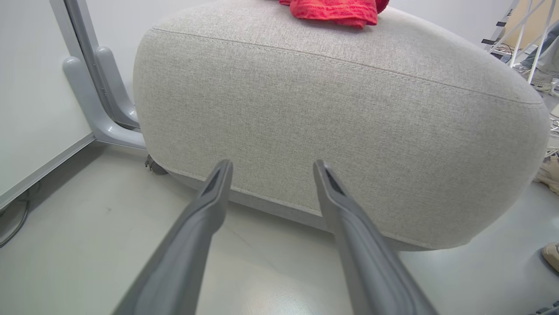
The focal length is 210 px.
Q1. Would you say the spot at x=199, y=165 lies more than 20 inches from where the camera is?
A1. No

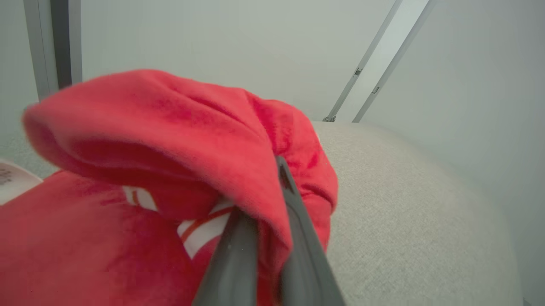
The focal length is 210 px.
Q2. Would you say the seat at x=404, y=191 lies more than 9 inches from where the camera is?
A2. Yes

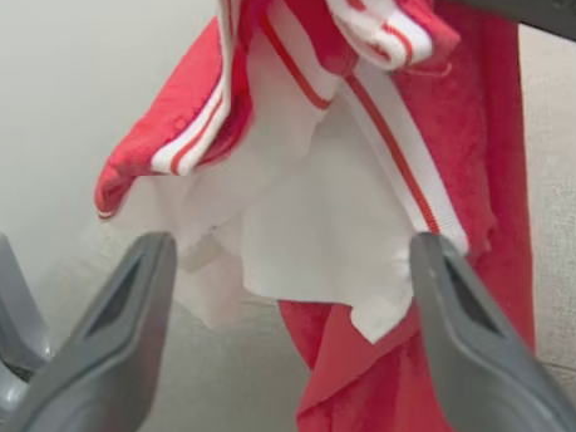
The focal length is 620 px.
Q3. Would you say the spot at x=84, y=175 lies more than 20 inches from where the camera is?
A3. Yes

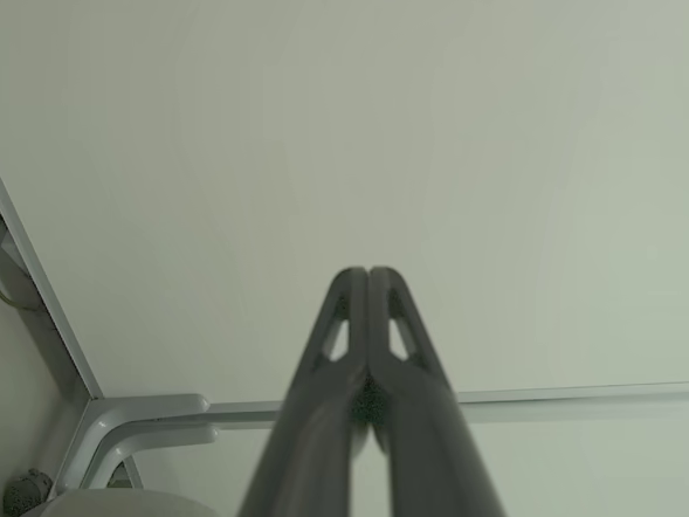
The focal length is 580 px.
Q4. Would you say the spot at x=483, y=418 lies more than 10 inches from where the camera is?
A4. Yes

